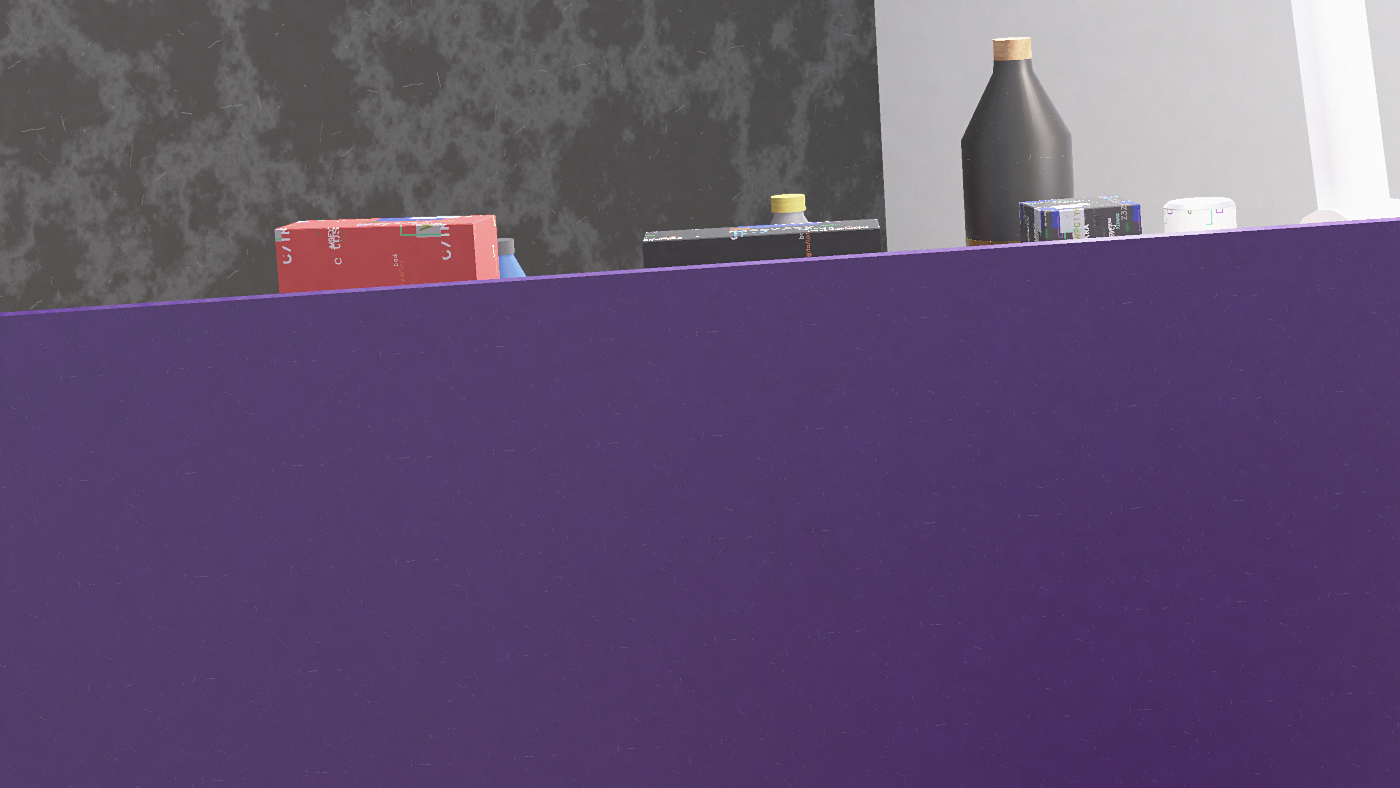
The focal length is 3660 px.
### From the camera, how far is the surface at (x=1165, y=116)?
6.44 meters

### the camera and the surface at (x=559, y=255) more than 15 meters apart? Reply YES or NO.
NO

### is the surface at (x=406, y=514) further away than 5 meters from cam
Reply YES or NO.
NO

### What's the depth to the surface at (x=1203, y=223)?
3.37 meters

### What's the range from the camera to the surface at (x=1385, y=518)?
2.54 meters

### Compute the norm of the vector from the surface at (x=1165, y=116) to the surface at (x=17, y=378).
4.21 meters

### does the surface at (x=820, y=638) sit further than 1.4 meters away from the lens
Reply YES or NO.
YES

